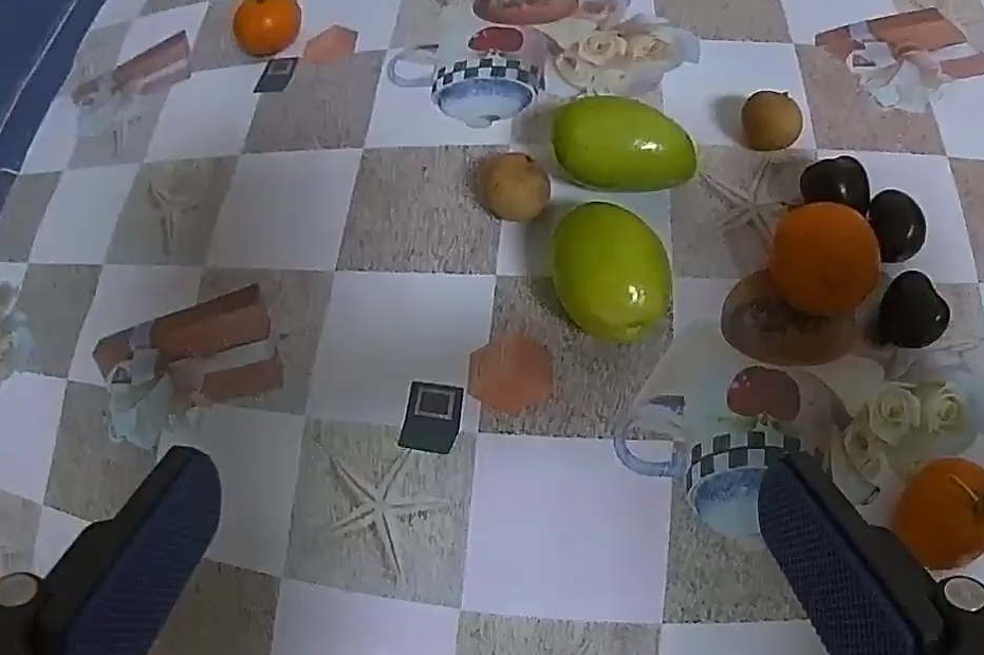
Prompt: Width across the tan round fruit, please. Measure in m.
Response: 0.030

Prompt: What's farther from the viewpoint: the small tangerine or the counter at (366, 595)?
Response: small tangerine

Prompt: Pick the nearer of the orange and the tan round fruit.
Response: orange

